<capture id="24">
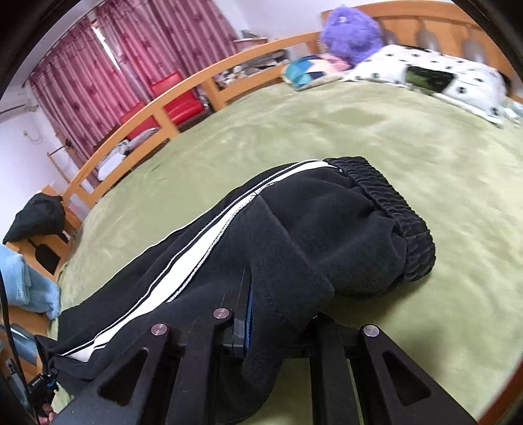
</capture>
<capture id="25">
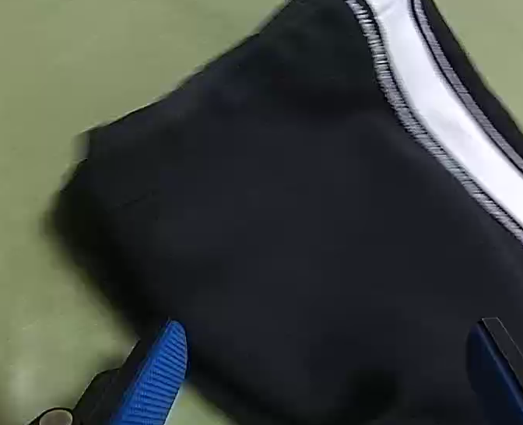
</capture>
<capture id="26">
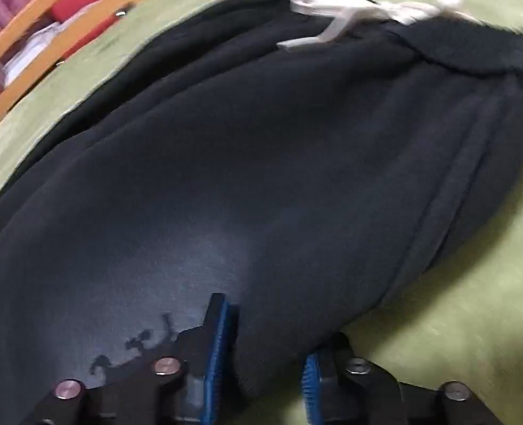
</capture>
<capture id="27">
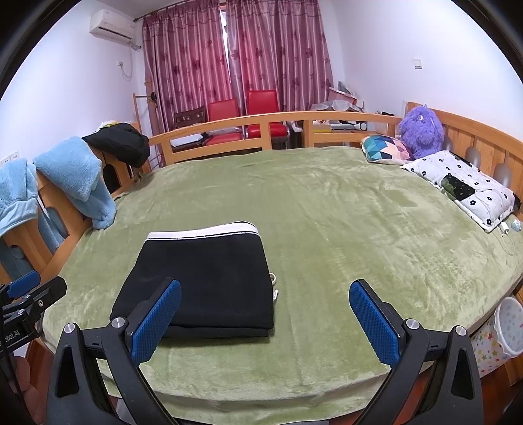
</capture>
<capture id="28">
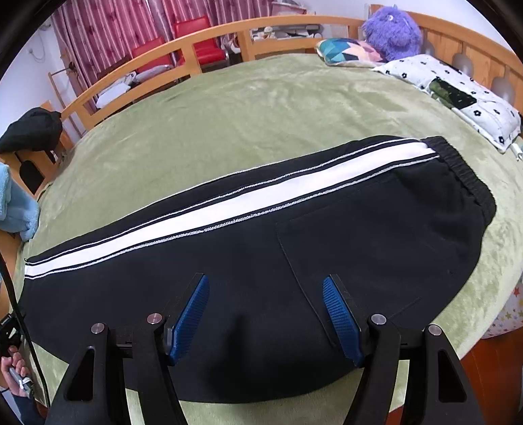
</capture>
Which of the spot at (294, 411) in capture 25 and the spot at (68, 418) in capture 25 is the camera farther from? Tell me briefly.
the spot at (294, 411) in capture 25
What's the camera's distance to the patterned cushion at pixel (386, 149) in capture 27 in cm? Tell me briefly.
95.7 cm, roughly.
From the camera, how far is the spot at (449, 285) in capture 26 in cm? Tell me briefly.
Estimated at 10.5 cm.
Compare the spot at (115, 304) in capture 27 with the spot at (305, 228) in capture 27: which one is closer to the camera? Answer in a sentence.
The spot at (115, 304) in capture 27 sits closer.
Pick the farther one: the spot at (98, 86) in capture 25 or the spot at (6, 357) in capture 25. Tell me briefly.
The spot at (98, 86) in capture 25, by depth.
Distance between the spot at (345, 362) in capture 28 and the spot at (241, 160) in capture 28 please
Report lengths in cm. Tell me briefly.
Best guess: 32.0 cm.
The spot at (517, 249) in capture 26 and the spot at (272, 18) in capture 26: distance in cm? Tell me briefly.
Around 25.6 cm.
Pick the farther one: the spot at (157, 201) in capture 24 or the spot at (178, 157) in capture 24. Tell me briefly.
Probably the spot at (178, 157) in capture 24.
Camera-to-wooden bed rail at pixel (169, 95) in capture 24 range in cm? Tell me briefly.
About 73.3 cm.
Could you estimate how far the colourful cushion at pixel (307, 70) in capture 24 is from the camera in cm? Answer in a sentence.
The camera is 66.4 cm from the colourful cushion at pixel (307, 70) in capture 24.
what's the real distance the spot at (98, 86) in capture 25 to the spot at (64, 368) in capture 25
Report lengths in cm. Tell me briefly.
Roughly 11.5 cm in a straight line.
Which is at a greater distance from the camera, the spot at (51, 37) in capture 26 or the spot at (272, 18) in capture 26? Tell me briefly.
The spot at (51, 37) in capture 26, by depth.
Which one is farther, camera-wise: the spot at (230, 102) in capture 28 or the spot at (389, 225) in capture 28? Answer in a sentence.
The spot at (230, 102) in capture 28 sits farther back.
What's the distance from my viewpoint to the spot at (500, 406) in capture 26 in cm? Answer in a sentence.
I'd estimate 7.2 cm.
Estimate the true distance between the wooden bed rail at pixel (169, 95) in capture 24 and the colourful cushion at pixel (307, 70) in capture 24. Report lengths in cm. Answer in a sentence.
It's about 63.4 cm.
